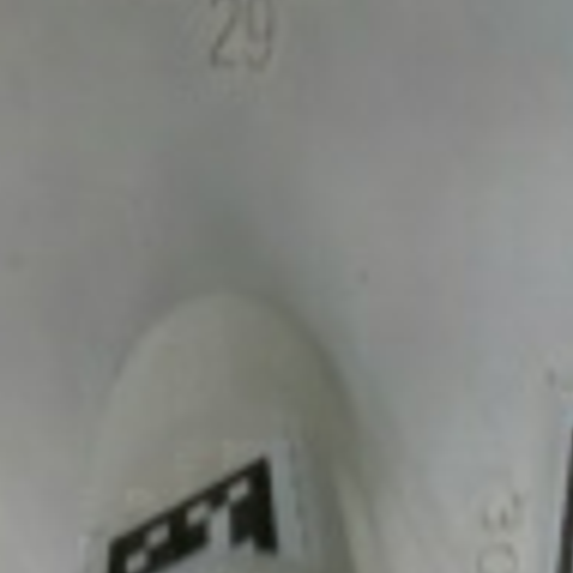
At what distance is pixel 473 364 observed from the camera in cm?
14.7

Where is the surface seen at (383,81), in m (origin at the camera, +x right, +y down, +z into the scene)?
(0.013, -0.016, 0.139)

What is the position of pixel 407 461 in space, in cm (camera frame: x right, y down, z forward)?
(1.8, 1.5, 14.8)

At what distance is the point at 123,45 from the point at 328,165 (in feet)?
0.101

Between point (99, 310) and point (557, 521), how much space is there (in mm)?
73

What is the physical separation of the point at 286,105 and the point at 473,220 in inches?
1.15

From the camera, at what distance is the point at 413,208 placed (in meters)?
0.142

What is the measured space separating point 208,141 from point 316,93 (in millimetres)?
16

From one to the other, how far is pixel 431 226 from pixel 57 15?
5.6 cm

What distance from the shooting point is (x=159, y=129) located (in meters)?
0.136

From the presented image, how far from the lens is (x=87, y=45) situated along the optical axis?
0.134m

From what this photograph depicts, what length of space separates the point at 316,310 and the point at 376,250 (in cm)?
1.0

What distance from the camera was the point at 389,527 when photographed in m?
0.150

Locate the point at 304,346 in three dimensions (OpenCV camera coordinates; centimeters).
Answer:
(0.3, 0.5, 14.2)

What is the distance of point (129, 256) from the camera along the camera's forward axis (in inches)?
5.46

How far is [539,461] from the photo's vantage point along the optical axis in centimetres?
15.1

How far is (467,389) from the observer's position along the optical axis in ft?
0.484

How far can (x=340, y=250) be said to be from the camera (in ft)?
0.466
